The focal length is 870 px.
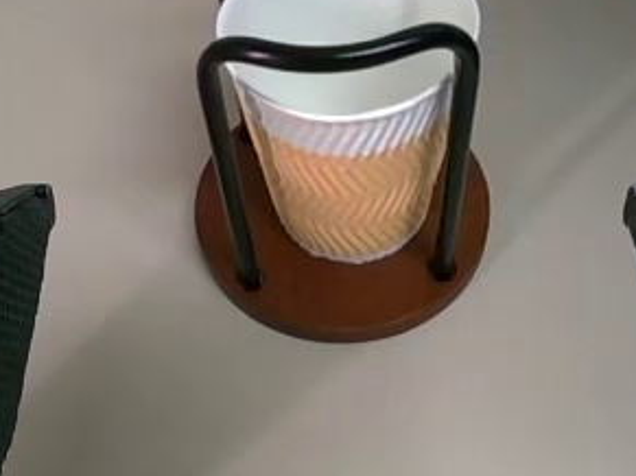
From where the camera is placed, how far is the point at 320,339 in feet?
0.935

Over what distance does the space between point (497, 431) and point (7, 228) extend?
0.211m

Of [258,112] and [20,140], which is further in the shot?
[20,140]

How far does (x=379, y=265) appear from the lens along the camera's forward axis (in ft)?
0.959

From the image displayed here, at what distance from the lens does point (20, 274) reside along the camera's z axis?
0.299 ft

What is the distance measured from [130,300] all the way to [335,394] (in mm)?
76

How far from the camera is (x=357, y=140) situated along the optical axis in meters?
0.230

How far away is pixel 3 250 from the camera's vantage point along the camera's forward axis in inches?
3.36

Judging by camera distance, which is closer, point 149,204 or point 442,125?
point 442,125

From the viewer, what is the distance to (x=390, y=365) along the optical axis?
0.923ft

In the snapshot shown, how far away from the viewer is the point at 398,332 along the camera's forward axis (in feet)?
0.936

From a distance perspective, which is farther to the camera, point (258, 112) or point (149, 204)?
point (149, 204)

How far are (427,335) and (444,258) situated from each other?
2.5 cm

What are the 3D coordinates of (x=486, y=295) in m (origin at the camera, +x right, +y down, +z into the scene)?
(0.055, 0.019, 0.294)

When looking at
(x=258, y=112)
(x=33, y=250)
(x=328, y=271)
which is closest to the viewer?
(x=33, y=250)

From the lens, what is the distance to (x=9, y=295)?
0.088 meters

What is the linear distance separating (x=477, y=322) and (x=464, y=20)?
101 mm

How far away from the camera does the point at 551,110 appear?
0.332 metres

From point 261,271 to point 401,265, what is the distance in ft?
0.152

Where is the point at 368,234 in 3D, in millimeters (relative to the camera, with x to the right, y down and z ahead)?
(15, -1, 275)

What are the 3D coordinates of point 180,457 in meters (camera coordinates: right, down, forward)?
(-0.042, 0.067, 0.267)

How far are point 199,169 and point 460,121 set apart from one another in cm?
11.9

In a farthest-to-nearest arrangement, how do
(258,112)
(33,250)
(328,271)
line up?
1. (328,271)
2. (258,112)
3. (33,250)
